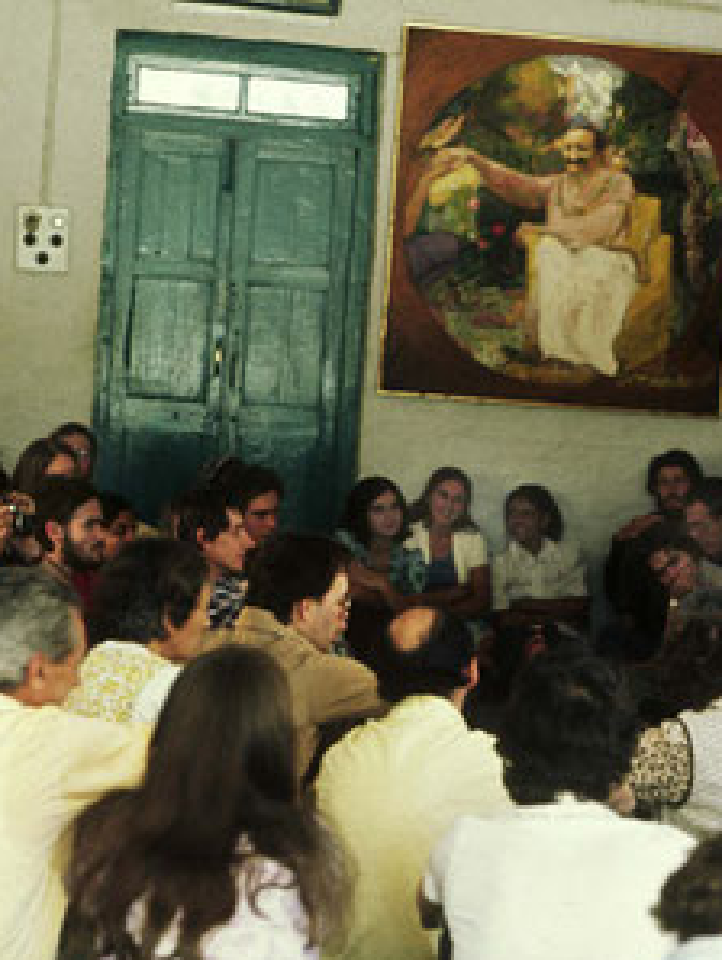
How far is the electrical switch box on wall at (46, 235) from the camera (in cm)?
1019.5
